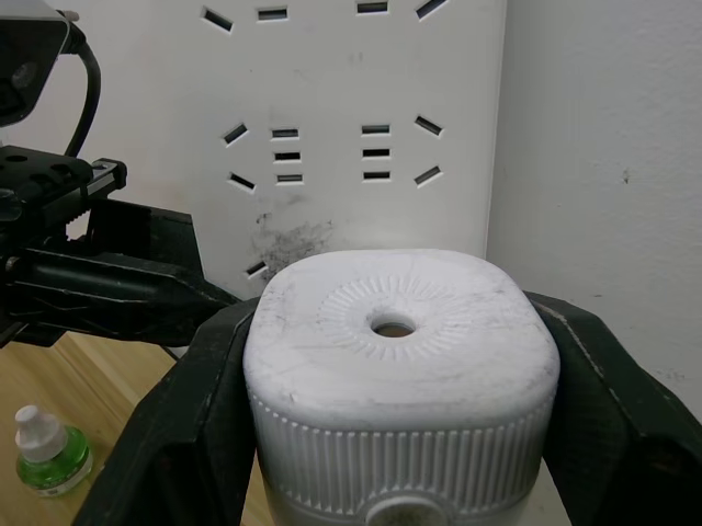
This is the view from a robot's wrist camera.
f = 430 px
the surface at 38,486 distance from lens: 0.313 meters
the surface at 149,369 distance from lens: 0.427 meters
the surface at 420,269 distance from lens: 0.094 meters
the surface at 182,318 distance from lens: 0.117 meters
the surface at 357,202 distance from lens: 0.104 meters
